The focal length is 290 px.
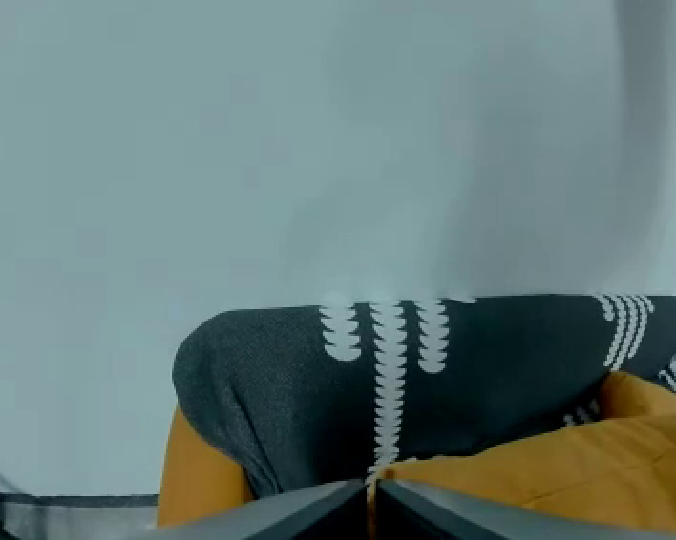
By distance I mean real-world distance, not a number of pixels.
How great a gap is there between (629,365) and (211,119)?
1.011 m

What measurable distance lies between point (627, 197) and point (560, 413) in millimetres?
507

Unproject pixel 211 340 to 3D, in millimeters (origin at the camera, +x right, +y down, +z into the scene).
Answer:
(-159, 81, 343)

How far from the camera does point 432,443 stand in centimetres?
43.2

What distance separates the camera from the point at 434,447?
437 mm

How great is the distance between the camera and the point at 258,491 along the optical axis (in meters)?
0.330

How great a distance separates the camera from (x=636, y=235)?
46.5 cm

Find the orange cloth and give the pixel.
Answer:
[591,474]

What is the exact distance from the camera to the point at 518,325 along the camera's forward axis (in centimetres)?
42.8

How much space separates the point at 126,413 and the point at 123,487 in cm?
31.3

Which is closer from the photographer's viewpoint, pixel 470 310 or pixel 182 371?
pixel 182 371

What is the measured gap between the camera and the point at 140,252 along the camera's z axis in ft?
1.046

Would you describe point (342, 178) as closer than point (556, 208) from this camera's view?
Yes

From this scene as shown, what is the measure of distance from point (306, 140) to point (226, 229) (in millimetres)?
129

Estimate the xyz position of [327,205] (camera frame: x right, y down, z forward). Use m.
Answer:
(-0.012, -0.075, 0.345)

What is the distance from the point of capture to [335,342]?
1.180ft

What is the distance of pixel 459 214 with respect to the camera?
1.245 ft

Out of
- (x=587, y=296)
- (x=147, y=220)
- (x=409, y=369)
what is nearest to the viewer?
(x=147, y=220)
